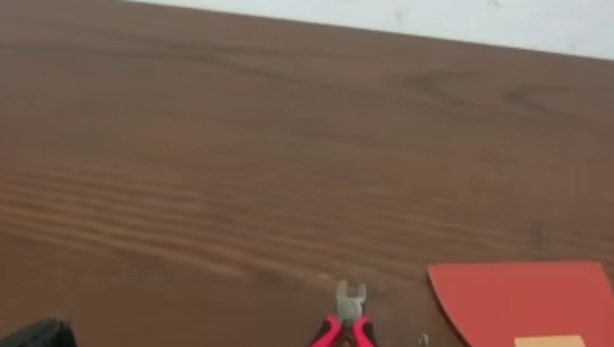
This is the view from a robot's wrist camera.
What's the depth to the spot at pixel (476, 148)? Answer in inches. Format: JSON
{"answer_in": 17.4}
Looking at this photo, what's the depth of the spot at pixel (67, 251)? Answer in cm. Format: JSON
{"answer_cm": 36.3}
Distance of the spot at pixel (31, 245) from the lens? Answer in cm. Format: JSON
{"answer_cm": 36.6}
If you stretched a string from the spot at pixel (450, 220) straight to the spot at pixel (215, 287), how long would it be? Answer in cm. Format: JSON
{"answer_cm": 14.6}
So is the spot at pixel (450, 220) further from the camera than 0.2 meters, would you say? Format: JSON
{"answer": true}
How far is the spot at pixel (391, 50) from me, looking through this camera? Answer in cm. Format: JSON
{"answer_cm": 57.9}
